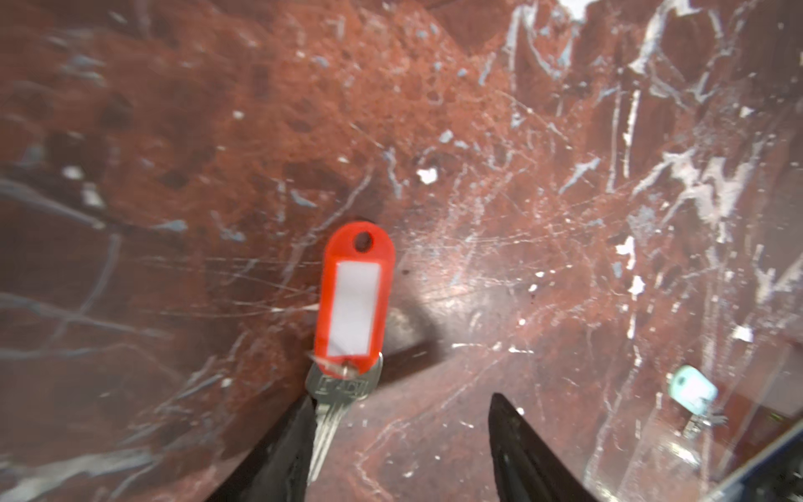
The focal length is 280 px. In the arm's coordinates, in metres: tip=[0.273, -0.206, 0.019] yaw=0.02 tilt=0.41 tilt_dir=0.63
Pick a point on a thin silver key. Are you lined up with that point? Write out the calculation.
Thin silver key: at (336, 393)
Where the gripper would land: (386, 387)
Offset right in the image ≈ -0.019 m
Offset up in the image ≈ 0.005 m (measured in the arm's xy plane; from this camera angle, the point appears below the landing spot)
Image right, in the arm's axes = (cos(yaw), sin(yaw)) = (cos(0.02), sin(0.02)) = (1.000, 0.020)
Image up, in the arm's axes = (-sin(yaw), cos(yaw)) = (-0.020, 1.000)
Move = offset right × image right + offset up × image up = -0.019 × (1.000, 0.020) + 0.005 × (-0.020, 1.000) = (-0.019, 0.005) m
Goal = tip + move = (0.273, -0.206) + (-0.019, 0.005) = (0.254, -0.201) m
Distance to move = √((-0.019)² + 0.005²) = 0.01965 m
Lined up (within 0.02 m)? 0.01965 < 0.02, so yes
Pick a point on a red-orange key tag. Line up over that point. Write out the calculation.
Red-orange key tag: at (361, 252)
Where the gripper would land: (386, 387)
Offset right in the image ≈ -0.009 m
Offset up in the image ≈ 0.051 m
Image right, in the arm's axes = (cos(yaw), sin(yaw)) = (cos(0.02), sin(0.02)) = (1.000, 0.020)
Image up, in the arm's axes = (-sin(yaw), cos(yaw)) = (-0.020, 1.000)
Move = offset right × image right + offset up × image up = -0.009 × (1.000, 0.020) + 0.051 × (-0.020, 1.000) = (-0.010, 0.051) m
Goal = tip + move = (0.273, -0.206) + (-0.010, 0.051) = (0.263, -0.155) m
Distance to move = √((-0.010)² + 0.051²) = 0.052 m
Lined up to begin with (within 0.02 m)? 0.052 ≥ 0.02, so no
